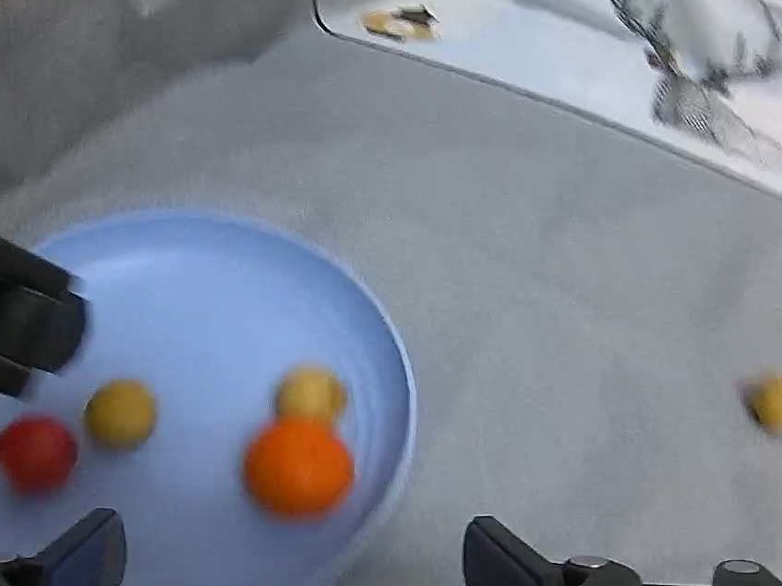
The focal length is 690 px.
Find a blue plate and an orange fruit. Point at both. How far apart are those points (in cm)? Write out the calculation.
Blue plate: at (202, 307), depth ≈ 29.9 cm
Orange fruit: at (300, 466), depth ≈ 23.2 cm
Gap across the image ≈ 7.2 cm
Depth gap = 29.9 − 23.2 = 6.7 cm
Straight-line distance = √(gap across the image² + depth gap²) = √(7.2² + 6.7²) = 9.8 cm
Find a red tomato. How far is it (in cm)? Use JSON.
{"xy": [33, 449], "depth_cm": 23.3}
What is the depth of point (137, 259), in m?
0.310
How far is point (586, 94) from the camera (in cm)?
44.6
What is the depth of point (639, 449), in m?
0.268
